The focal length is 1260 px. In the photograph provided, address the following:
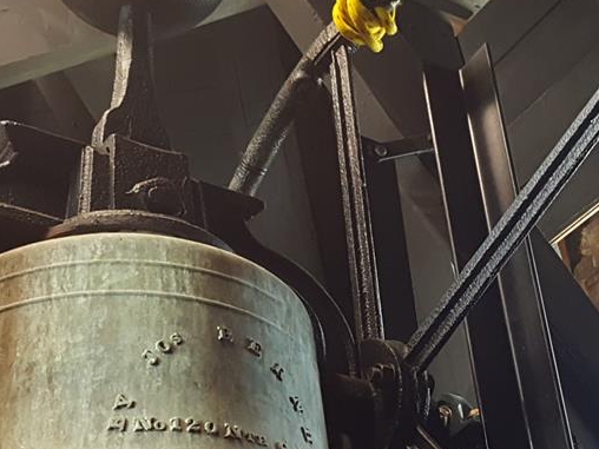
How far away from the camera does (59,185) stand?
131 cm

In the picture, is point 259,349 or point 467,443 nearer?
point 259,349

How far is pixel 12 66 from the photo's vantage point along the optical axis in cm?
207

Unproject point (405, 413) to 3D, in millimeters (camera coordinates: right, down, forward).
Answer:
(109, 195, 1288)

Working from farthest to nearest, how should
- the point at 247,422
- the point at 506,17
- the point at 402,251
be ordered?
the point at 506,17 > the point at 402,251 > the point at 247,422

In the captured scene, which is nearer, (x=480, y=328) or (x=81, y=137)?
(x=480, y=328)

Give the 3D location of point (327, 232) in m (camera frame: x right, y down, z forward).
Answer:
(0.05, 0.02, 2.35)

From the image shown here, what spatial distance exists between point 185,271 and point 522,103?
1.44 meters

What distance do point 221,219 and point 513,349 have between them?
368 mm

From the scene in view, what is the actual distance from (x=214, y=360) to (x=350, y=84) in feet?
1.92

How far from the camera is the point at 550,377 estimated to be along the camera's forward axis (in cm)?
142

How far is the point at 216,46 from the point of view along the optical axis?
274 cm

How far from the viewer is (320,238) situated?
2345mm

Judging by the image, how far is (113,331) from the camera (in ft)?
3.46

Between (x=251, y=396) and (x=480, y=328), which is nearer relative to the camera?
(x=251, y=396)

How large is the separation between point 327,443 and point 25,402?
11.8 inches

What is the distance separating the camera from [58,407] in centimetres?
101

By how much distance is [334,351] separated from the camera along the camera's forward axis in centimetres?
132

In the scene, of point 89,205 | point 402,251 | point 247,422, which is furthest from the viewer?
point 402,251

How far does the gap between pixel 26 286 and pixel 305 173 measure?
4.46 feet

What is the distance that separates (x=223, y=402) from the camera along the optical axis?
1038 mm

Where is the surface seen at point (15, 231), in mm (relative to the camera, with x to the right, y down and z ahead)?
(-259, 8, 1191)

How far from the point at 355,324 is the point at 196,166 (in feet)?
3.76
